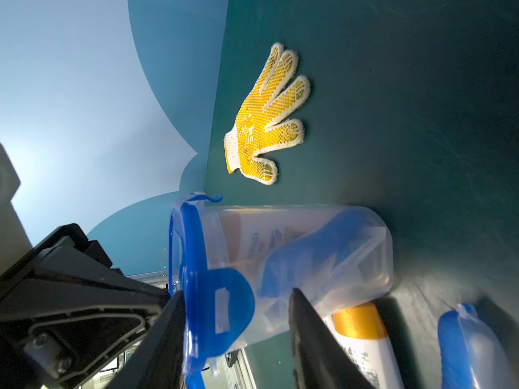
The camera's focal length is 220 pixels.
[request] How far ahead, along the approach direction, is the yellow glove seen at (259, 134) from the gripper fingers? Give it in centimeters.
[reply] around 26.0 centimeters
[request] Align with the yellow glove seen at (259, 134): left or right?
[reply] right
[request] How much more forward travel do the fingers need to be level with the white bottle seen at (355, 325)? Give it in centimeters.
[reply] around 3.4 centimeters
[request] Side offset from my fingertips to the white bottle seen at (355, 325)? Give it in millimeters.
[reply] right: 86 millimeters
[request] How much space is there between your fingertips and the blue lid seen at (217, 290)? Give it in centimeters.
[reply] around 0.9 centimeters
